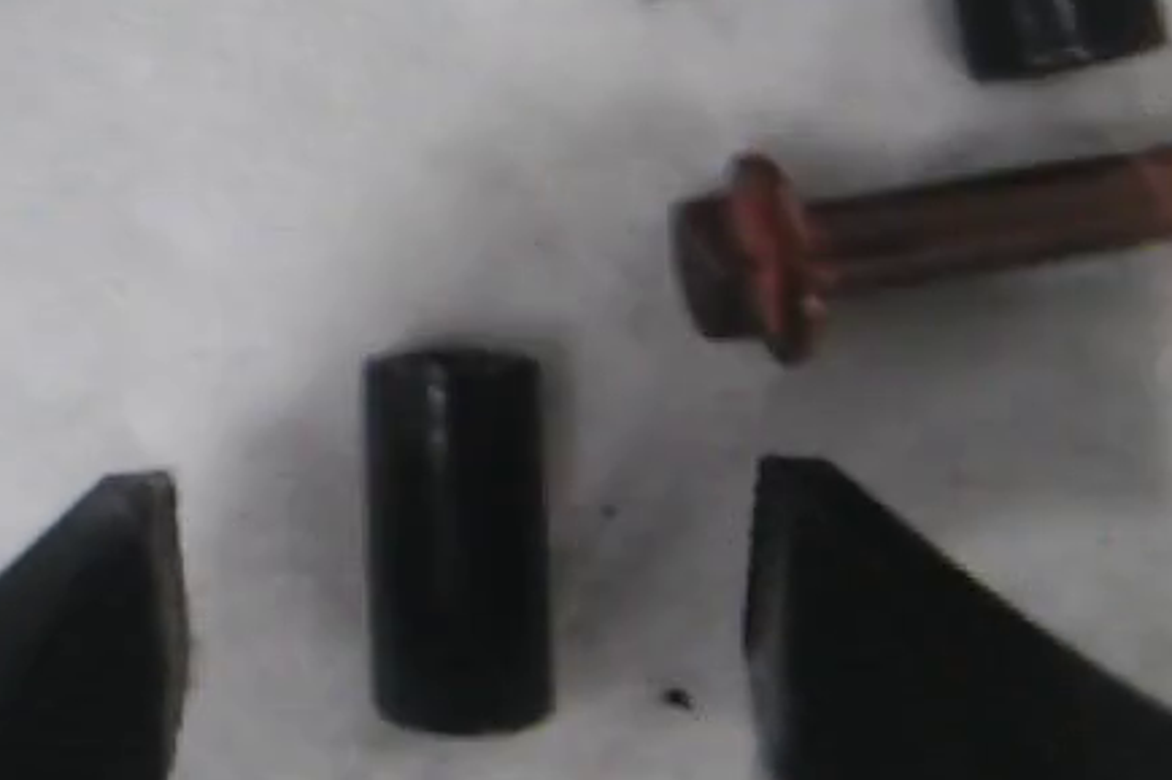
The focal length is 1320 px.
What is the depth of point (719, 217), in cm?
13.7
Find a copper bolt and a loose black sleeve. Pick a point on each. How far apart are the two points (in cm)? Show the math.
Copper bolt: at (989, 222), depth ≈ 13.8 cm
Loose black sleeve: at (460, 538), depth ≈ 13.0 cm
Offset across the image ≈ 6.3 cm
Depth offset = 13.8 - 13.0 = 0.8 cm
Straight-line distance = √(offset across the image² + depth offset²) = √(6.3² + 0.8²) = 6.4 cm
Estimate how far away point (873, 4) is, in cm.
15.0
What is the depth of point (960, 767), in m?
0.08
